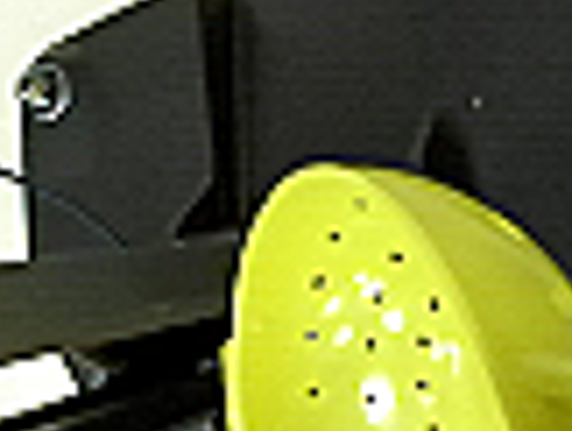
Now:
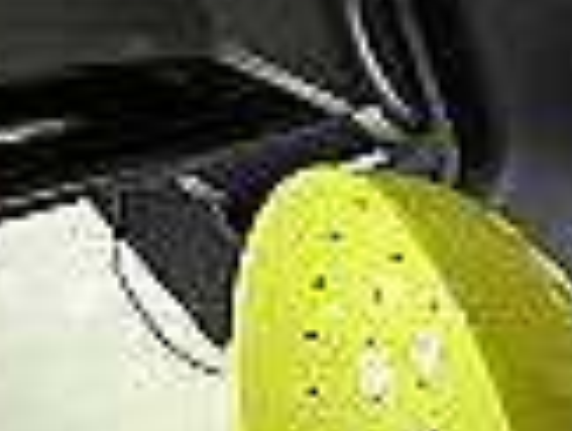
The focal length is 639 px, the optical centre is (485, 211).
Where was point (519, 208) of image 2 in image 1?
out of view
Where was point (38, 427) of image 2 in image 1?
out of view
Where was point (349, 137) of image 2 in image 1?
hidden
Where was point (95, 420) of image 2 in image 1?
out of view
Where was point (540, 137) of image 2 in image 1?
hidden
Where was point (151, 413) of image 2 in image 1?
out of view
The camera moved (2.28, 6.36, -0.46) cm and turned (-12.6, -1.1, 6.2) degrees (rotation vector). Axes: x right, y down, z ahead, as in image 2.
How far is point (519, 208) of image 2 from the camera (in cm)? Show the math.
Match in image 1: out of view, so can't triangulate
Depth ≈ 43.0 cm
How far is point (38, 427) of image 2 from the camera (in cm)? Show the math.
Match in image 1: out of view, so can't triangulate
Depth ≈ 122.8 cm
